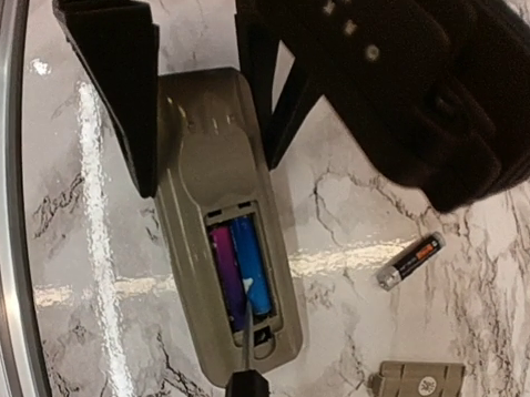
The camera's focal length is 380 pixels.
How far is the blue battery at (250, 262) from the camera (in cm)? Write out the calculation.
True size ≈ 4.0 cm
Edge pixels: (241, 218), (261, 315)
Apparent size = √((261 - 241)² + (315 - 218)²) = 99 px
Distance from the camera = focal length × true size / apparent size = 380 × 4.0 / 99 = 15.4 cm
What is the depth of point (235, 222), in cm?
14.7
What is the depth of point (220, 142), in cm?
13.8
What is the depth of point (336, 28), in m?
0.04
